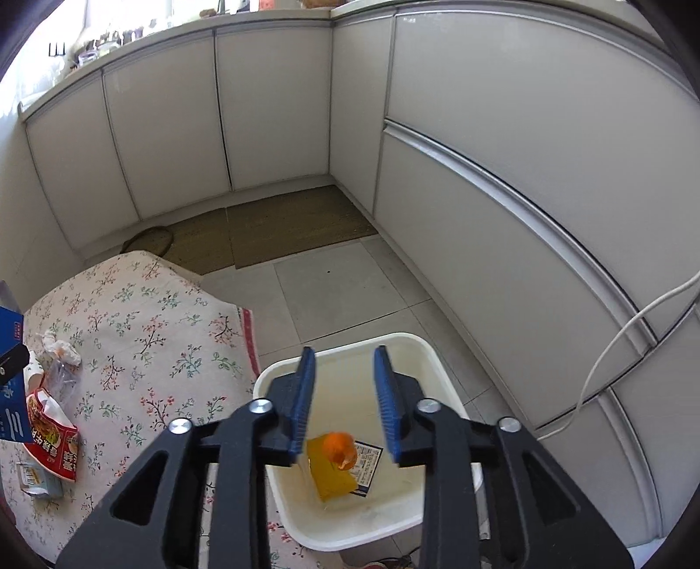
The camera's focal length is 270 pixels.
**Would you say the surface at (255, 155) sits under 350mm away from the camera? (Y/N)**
N

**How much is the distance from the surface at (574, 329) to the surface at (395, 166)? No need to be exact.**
542mm

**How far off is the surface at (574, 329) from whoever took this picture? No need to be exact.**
291mm

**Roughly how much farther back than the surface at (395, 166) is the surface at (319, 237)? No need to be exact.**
260mm

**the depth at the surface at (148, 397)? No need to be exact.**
252mm

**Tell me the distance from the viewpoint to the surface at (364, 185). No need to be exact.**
815mm

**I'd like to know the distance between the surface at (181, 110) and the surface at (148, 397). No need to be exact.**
861mm

